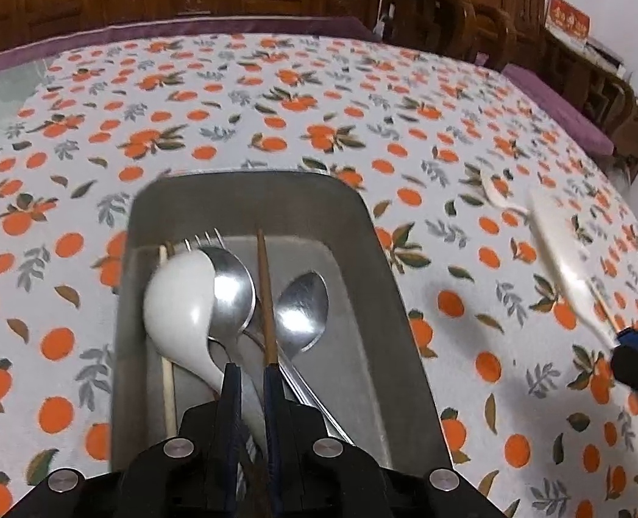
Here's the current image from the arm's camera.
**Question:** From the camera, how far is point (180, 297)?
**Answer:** 160 millimetres.

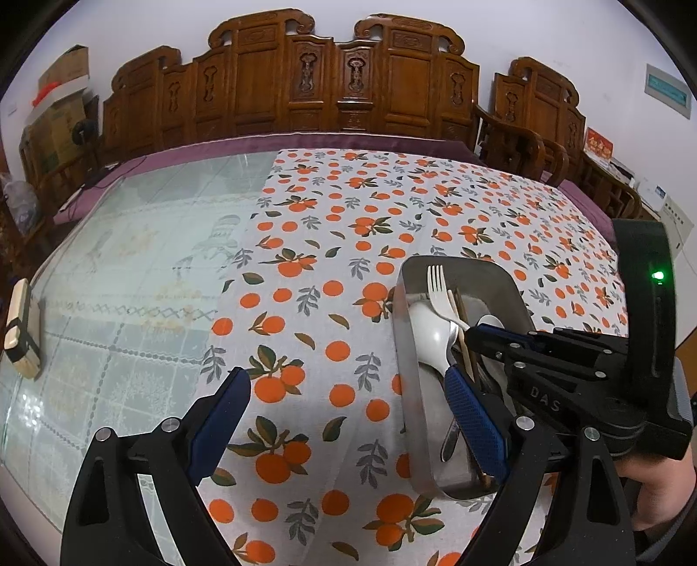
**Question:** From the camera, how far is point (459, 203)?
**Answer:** 433 millimetres.

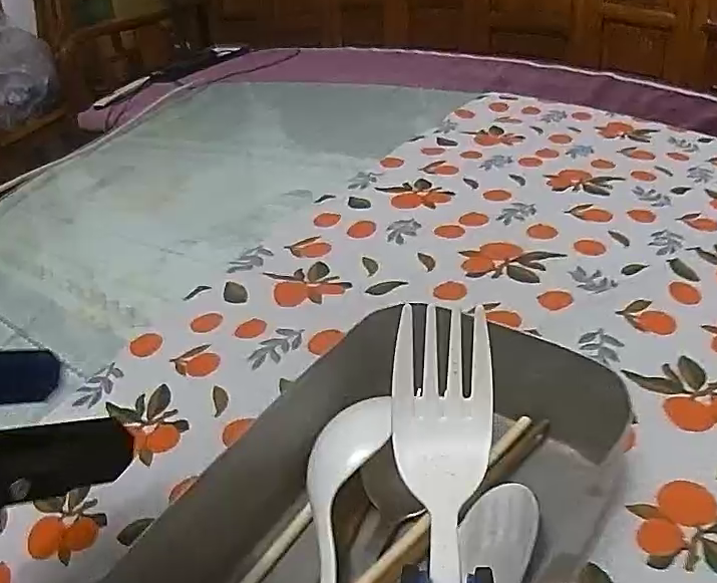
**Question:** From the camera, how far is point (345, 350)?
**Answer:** 264 millimetres.

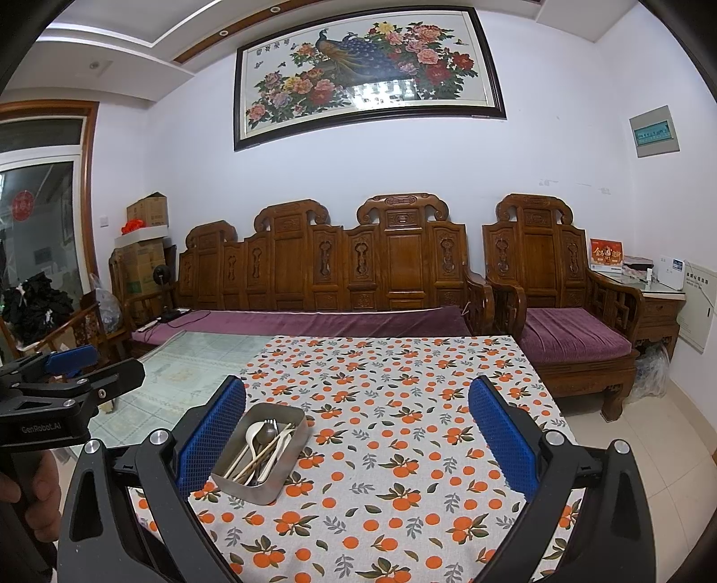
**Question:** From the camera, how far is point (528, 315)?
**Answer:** 1199 millimetres.

